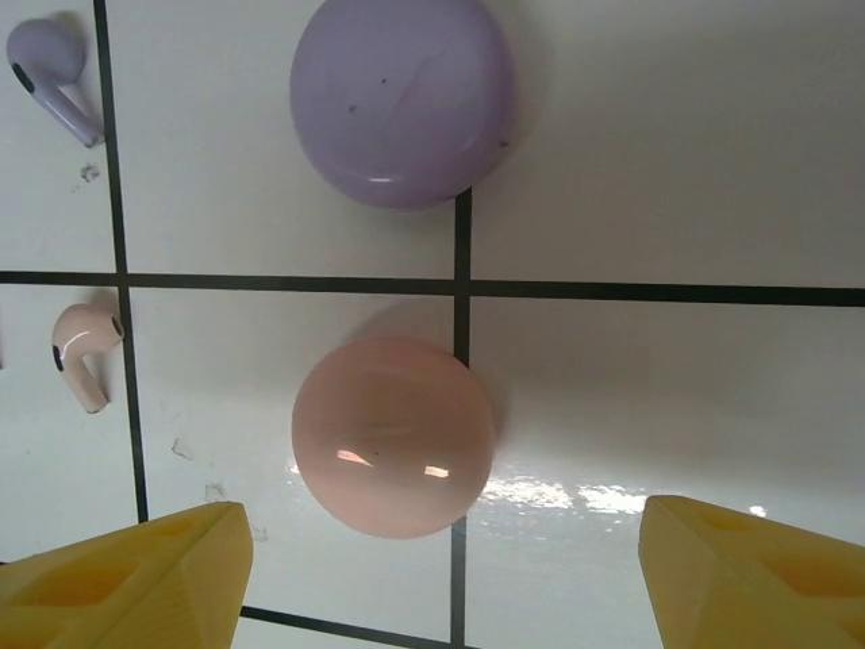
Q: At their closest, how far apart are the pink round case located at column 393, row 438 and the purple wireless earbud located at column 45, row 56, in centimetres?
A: about 8.9 cm
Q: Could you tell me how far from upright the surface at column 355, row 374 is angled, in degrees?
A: about 55 deg
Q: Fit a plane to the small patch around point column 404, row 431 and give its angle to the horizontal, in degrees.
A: about 11 deg
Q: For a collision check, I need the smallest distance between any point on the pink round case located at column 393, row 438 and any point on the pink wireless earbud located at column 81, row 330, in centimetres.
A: about 6.3 cm
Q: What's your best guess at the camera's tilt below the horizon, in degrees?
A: about 74 deg
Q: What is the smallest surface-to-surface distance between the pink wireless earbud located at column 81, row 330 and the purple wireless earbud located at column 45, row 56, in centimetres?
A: about 4.3 cm
